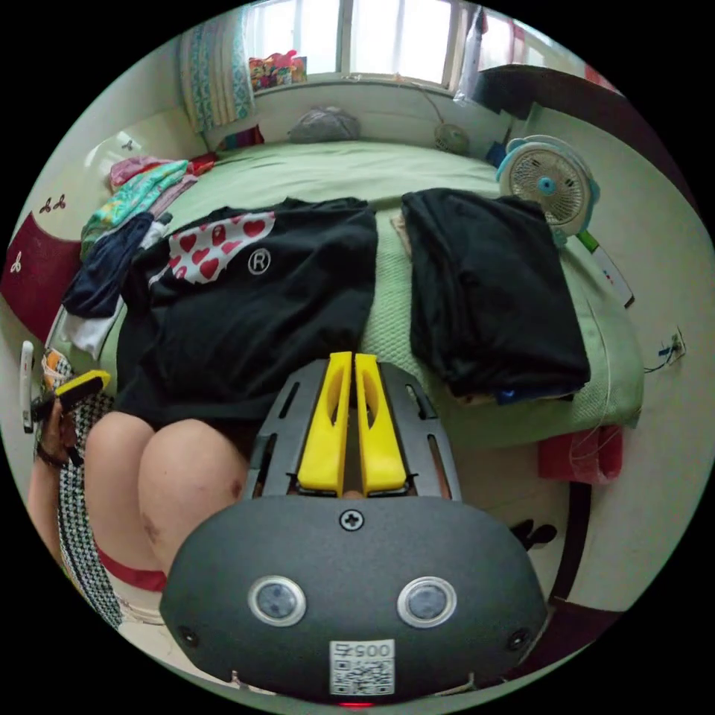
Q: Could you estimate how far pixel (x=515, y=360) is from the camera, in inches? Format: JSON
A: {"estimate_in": 5.8}
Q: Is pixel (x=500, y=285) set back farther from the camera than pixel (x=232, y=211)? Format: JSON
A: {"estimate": false}
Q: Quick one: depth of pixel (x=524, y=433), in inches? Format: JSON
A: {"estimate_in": 8.8}
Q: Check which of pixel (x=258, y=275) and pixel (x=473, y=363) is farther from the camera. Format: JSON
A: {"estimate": "pixel (x=258, y=275)"}
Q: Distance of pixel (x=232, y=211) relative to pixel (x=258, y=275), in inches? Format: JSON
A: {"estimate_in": 10.9}
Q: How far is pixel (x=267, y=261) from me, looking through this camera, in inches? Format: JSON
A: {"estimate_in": 9.9}
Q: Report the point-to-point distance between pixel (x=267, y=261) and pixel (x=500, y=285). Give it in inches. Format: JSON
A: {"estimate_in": 11.2}
